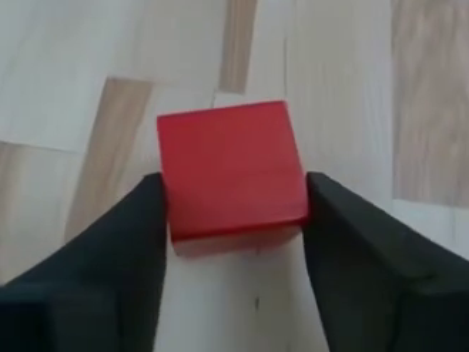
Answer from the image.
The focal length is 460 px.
**If I want the jaws centered on the small red wooden cube at (231,167) vertically in the wrist view, how far up or down do I go in inches?**
Offset is 0.4 inches up.

